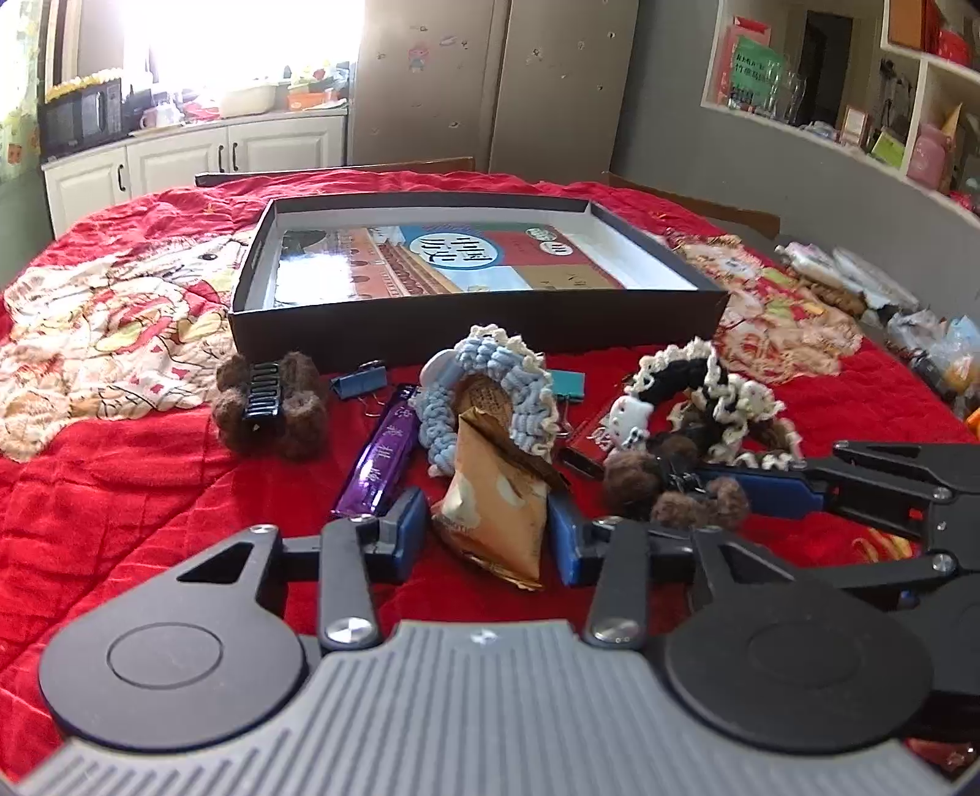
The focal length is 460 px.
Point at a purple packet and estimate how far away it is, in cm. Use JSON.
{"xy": [380, 453], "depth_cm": 18.3}
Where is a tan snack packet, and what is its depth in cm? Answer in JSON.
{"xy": [490, 514], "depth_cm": 13.7}
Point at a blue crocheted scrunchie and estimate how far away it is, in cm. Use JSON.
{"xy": [490, 385], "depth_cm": 18.4}
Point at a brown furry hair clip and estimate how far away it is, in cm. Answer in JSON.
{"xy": [266, 403], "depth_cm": 17.3}
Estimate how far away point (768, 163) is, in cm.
94.0
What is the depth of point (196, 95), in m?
1.364
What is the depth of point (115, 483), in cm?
15.1
